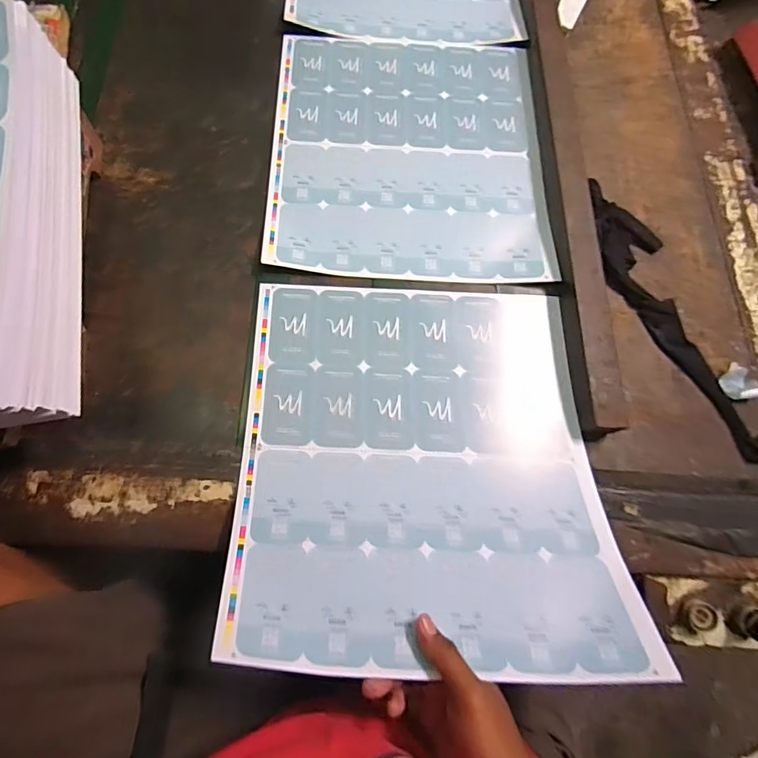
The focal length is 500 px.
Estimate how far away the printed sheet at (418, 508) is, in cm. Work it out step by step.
Endpoints: (212, 658), (672, 658)
Physical size ≈ 46.1 cm
Size in pixels = 672 − 212 = 460 px
Depth = focal length × physical size ÷ size in pixels = 500 × 46.1 ÷ 460 = 50.1 cm
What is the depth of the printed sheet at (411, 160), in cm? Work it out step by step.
Endpoints: (269, 171), (543, 171)
Physical size ≈ 36.9 cm
Size in pixels = 543 − 269 = 274 px
Depth = focal length × physical size ÷ size in pixels = 500 × 36.9 ÷ 274 = 67.3 cm
